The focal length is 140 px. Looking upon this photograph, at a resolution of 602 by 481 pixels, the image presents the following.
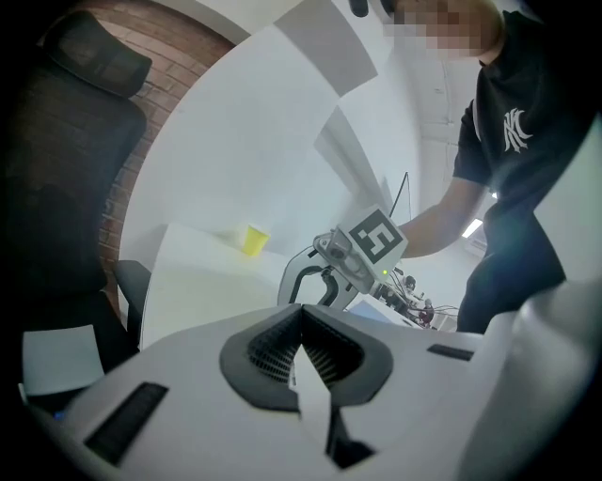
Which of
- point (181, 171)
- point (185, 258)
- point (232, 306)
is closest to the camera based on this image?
point (232, 306)

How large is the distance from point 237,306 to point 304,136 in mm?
532

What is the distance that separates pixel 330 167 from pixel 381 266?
79.9 cm

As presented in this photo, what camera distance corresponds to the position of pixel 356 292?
0.186 metres

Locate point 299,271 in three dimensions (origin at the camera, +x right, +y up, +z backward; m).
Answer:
(-0.002, -0.048, -0.190)

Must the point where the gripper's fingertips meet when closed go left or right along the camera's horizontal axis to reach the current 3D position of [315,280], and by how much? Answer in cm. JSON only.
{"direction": "right", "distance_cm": 4.2}

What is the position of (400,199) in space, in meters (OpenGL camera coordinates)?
(0.817, 0.301, -1.005)

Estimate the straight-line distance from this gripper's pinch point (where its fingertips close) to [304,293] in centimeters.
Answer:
23.8

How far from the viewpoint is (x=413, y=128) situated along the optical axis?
123.8 cm

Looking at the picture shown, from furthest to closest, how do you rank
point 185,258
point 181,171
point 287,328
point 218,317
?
1. point 181,171
2. point 185,258
3. point 218,317
4. point 287,328

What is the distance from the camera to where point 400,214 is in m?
1.161

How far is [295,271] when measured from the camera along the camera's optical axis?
190 mm

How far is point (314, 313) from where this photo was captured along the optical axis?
93 mm

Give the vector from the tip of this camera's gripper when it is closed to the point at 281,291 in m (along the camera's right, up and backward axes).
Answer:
(-0.034, -0.022, -0.072)

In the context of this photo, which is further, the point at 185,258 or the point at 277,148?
the point at 277,148

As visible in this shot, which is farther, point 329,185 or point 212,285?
point 329,185

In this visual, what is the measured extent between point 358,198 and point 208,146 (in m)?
1.120

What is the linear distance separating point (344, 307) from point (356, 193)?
1.089 meters

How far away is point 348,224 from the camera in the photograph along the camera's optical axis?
17.8 centimetres

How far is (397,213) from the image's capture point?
107.2 cm

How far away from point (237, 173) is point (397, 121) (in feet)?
4.798

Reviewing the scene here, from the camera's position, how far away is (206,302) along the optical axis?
0.150 m

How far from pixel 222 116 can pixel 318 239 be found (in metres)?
0.394

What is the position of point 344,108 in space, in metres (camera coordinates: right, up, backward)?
(0.208, 0.607, -0.518)

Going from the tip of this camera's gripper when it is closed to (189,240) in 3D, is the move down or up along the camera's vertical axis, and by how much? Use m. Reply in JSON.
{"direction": "up", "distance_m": 0.045}

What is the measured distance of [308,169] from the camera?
28.16 inches

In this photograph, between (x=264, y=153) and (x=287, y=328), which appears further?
(x=264, y=153)
